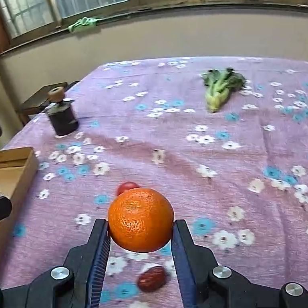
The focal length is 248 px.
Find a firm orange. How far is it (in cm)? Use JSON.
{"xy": [140, 219], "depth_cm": 10.9}
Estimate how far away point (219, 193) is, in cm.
28.5
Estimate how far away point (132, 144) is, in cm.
39.4
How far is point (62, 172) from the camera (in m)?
0.402
